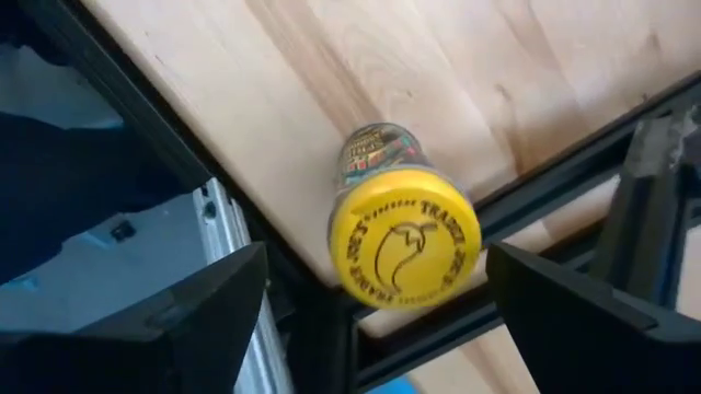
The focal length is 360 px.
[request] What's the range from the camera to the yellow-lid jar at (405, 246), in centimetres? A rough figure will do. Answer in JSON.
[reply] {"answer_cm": 11}
